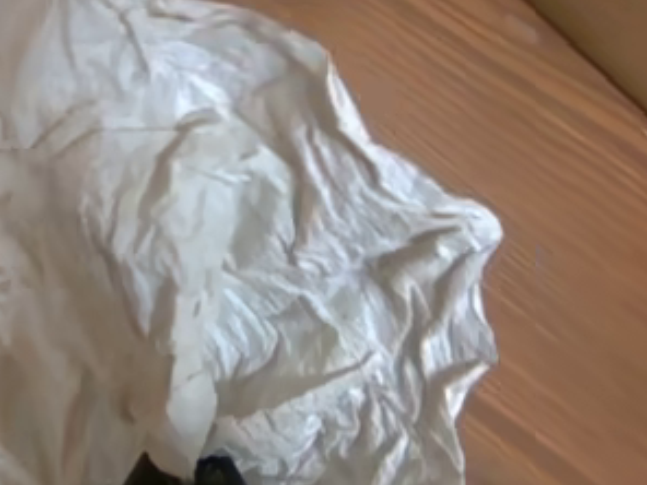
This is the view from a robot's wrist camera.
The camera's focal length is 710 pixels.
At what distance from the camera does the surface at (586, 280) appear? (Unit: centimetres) approximately 38.4 centimetres
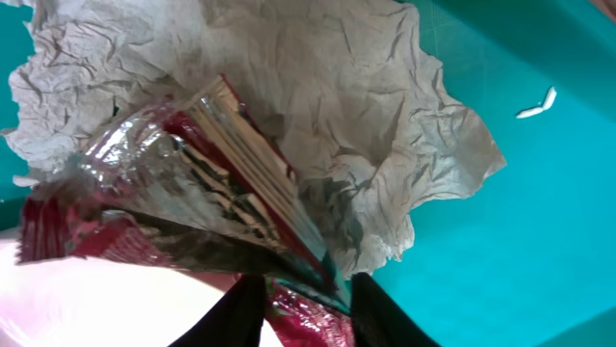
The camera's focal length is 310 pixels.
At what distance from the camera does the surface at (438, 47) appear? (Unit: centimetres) approximately 8.7 centimetres
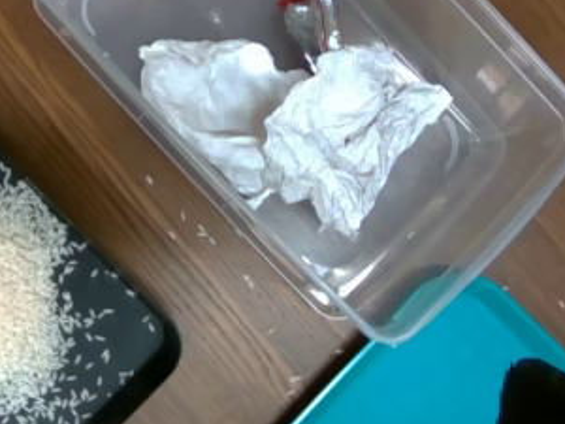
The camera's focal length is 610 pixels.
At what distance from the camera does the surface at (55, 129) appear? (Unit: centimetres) approximately 40.8 centimetres
